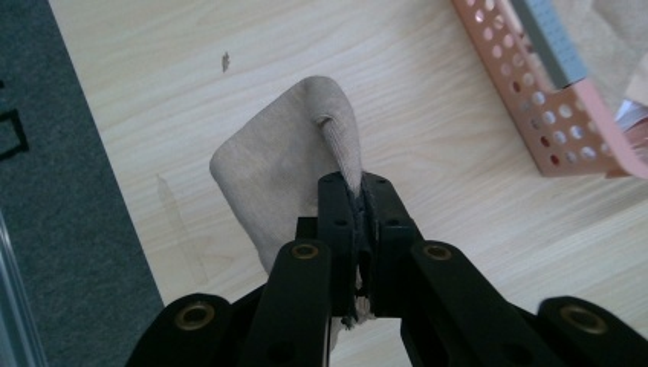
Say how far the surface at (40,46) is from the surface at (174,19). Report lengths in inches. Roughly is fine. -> 37 inches
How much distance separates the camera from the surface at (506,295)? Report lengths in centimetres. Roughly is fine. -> 25 centimetres
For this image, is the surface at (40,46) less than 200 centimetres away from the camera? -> yep
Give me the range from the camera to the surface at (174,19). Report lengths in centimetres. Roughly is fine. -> 27 centimetres
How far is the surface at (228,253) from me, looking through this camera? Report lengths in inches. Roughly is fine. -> 10 inches
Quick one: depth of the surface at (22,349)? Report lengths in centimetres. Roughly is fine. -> 83 centimetres
